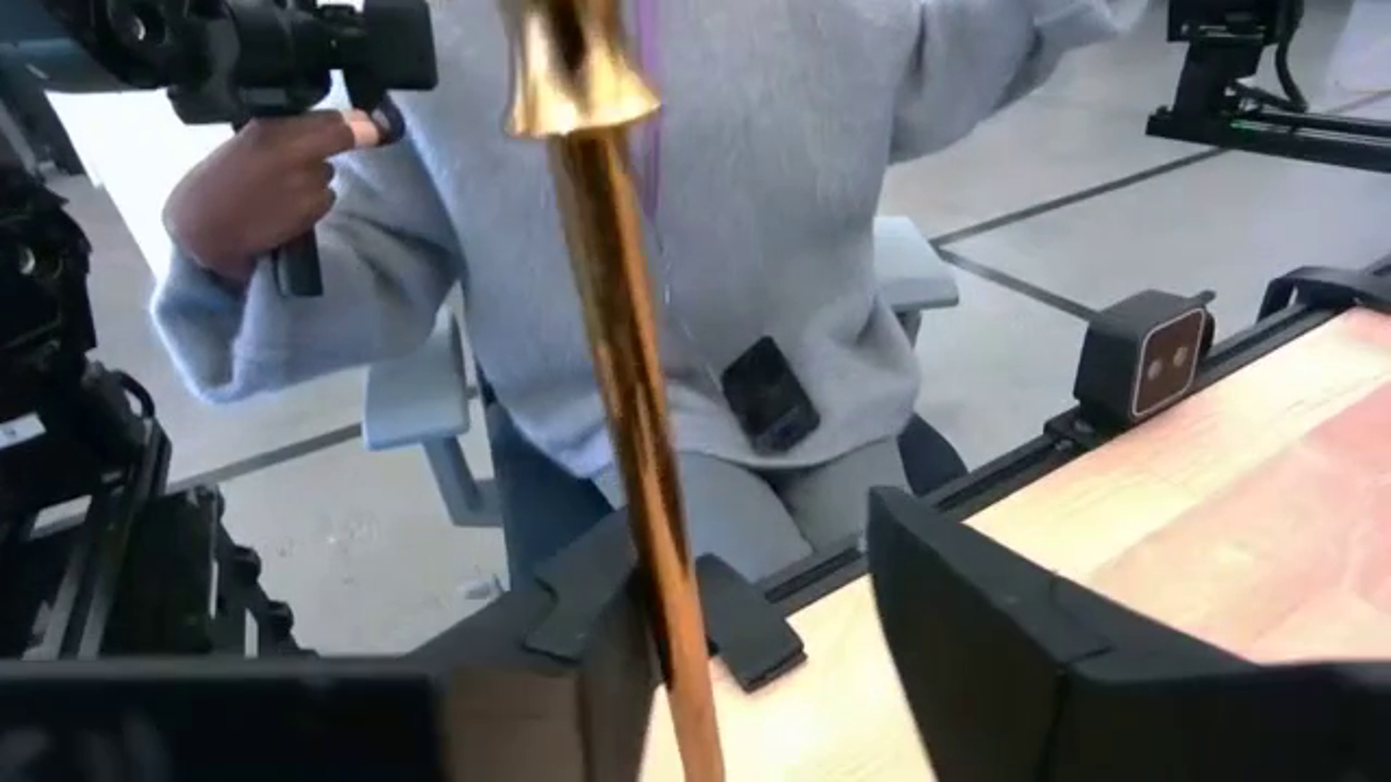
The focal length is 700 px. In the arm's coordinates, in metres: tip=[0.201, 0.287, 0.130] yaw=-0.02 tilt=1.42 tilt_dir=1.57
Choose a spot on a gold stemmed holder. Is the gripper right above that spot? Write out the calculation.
Gold stemmed holder: pixel (581, 94)
Going straight down, the gripper lands: below the image
Gap right in the image ≈ -0.013 m
Gap up in the image ≈ -0.024 m (measured parallel to the ground, though from here the point appears above the landing spot)
Image right, in the arm's axes = (cos(yaw), sin(yaw)) = (cos(-0.02), sin(-0.02)) = (1.000, -0.020)
Image up, in the arm's axes = (-sin(yaw), cos(yaw)) = (0.020, 1.000)
Move = gap right · image right + gap up · image up = -0.013 · (1.000, -0.020) + (-0.024) · (0.020, 1.000) = (-0.013, -0.024) m
New position = tip + move = (0.201, 0.287) + (-0.013, -0.024) = (0.188, 0.263) m
Length of the move = √((-0.013)² + (-0.024)²) = 0.027 m
Lined up (within 0.02 m)? 0.027 ≥ 0.02, so no
